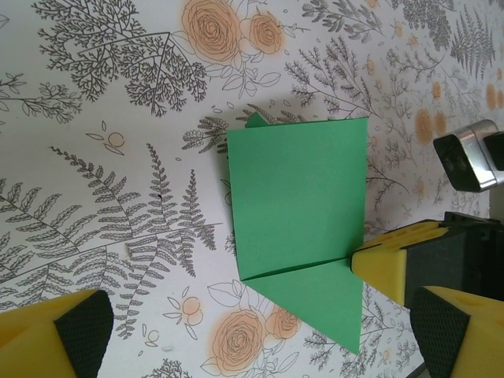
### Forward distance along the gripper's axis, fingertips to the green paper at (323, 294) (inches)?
I'd say 3.7 inches.

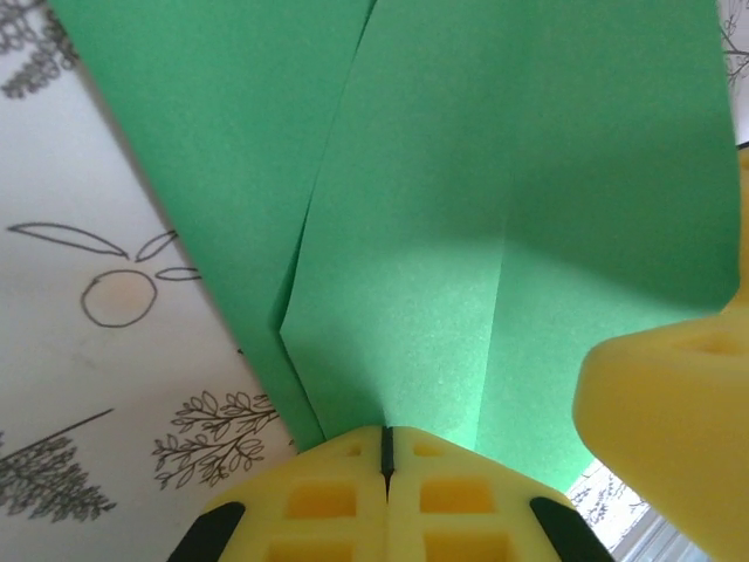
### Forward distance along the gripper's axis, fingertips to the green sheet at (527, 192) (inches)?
I'd say 0.7 inches.

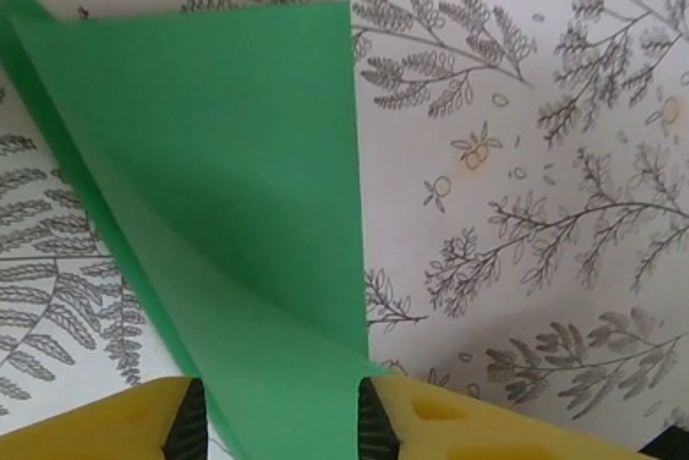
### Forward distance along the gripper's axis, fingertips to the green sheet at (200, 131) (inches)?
I'd say 2.3 inches.

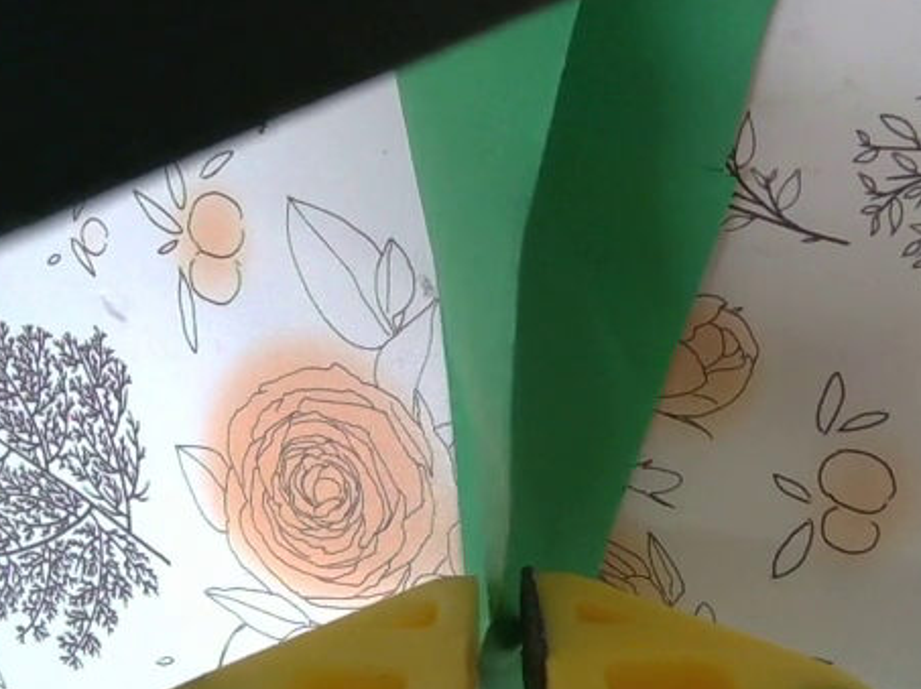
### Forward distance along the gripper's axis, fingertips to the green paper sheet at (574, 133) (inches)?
I'd say 1.3 inches.

